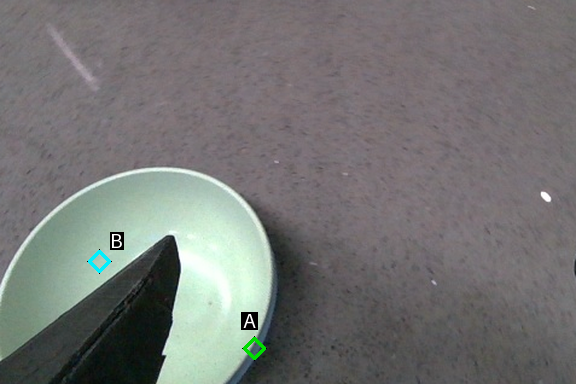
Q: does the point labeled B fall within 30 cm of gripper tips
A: Yes.
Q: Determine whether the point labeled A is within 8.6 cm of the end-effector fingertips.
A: No.
